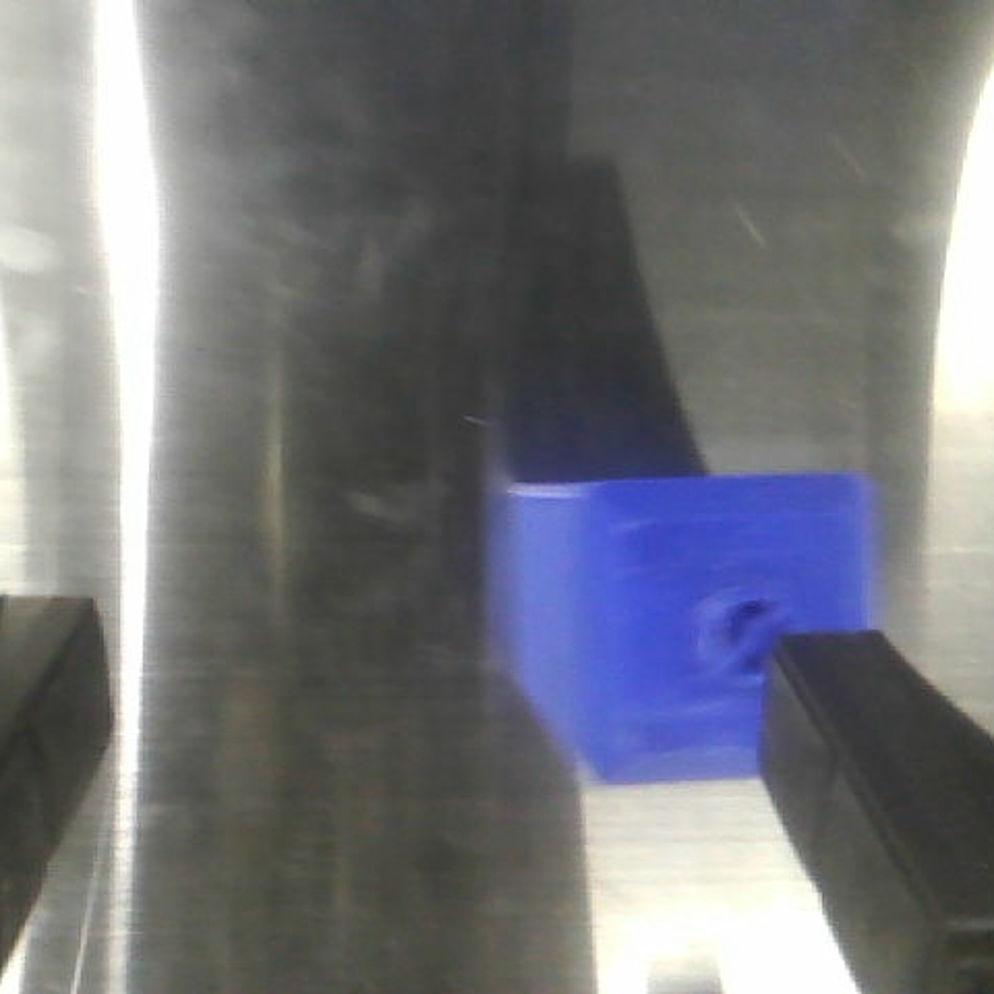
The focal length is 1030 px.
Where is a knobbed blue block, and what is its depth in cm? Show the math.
Pixel: (645, 595)
Opposite edges: (679, 477), (685, 777)
Span in pixels = sqrt((685 - 679)^2 + (777 - 477)^2) = 300 px
Physical span ≈ 4.6 cm
Distance from the camera = focal length * physical span / span in pixels = 1030 * 4.6 / 300 = 15.8 cm
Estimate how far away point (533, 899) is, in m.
0.233
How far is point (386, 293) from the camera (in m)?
0.224
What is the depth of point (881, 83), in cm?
23.1
